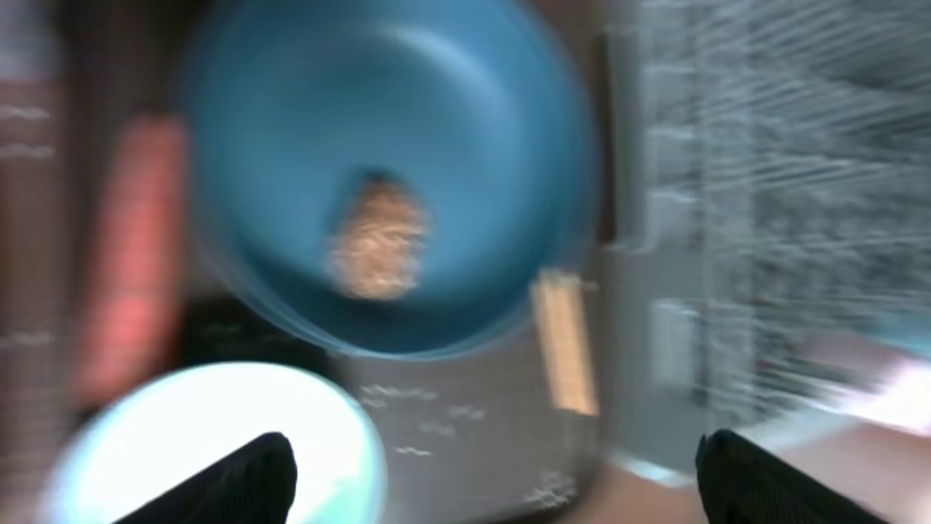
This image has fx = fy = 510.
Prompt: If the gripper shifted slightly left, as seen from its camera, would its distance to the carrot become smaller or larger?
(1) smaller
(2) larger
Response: 1

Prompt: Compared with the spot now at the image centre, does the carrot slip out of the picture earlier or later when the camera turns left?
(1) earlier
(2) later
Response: 2

